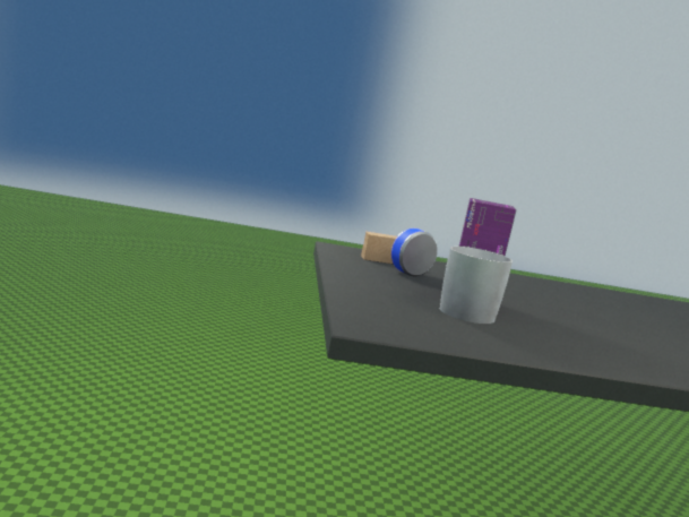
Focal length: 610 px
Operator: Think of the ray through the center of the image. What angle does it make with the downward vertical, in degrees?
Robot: 79
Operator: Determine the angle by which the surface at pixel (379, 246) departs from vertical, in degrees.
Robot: 0
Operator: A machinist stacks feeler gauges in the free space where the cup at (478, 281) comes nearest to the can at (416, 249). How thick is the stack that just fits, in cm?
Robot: 15.9
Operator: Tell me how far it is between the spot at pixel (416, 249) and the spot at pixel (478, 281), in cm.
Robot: 24.9
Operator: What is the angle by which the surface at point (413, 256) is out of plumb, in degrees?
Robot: 0
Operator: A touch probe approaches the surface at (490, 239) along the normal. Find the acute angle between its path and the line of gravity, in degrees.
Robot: 90
